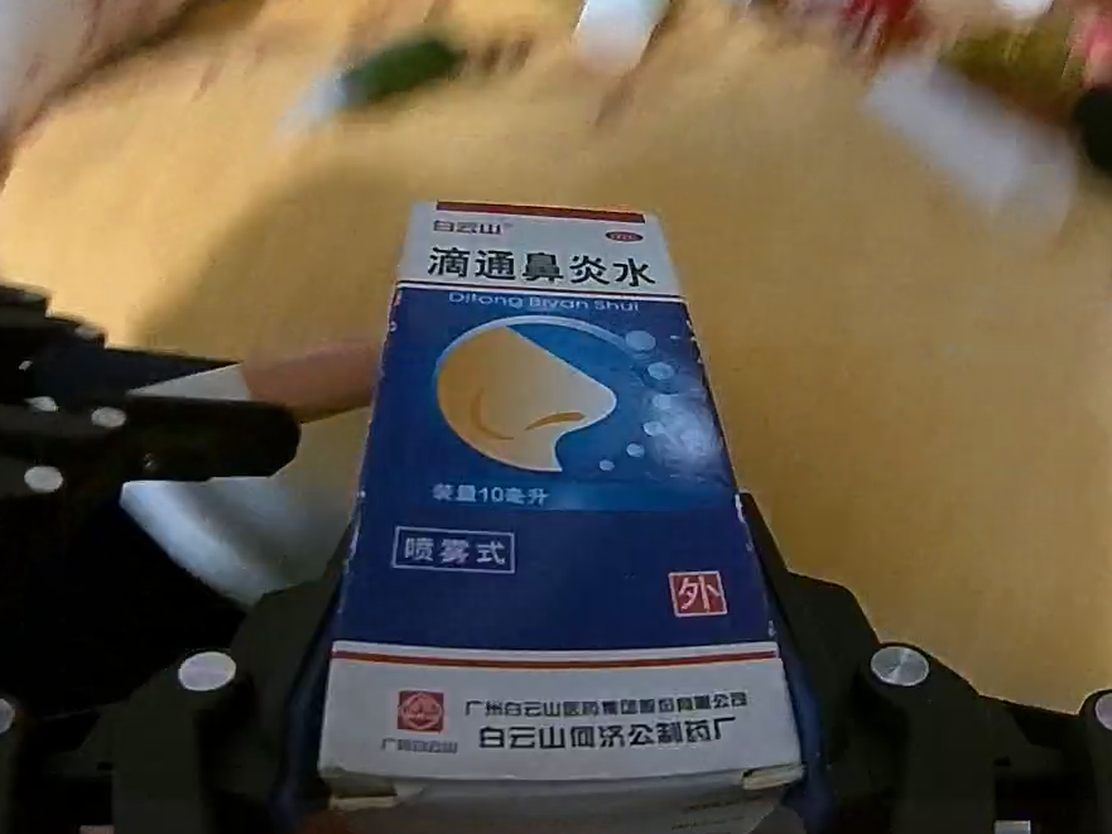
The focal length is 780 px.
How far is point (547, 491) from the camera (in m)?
0.098
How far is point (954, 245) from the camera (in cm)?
21.5
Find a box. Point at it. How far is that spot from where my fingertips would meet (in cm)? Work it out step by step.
Where the fingertips would meet: at (562, 547), depth: about 12.9 cm
Box: at (552, 639), depth: about 8.1 cm
Ahead = object depth - fingertip depth = 8.1 - 12.9 = -4.8 cm
Right of the fingertips: about -0.2 cm
Down from the fingertips: about -0.3 cm
Total distance = sqrt(ahead^2 + right^2 + down^2) = sqrt((-4.8)^2 + (-0.2)^2 + (-0.3)^2) = 4.8 cm
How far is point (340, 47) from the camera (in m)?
0.401
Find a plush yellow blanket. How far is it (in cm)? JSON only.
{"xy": [875, 342], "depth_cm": 18.5}
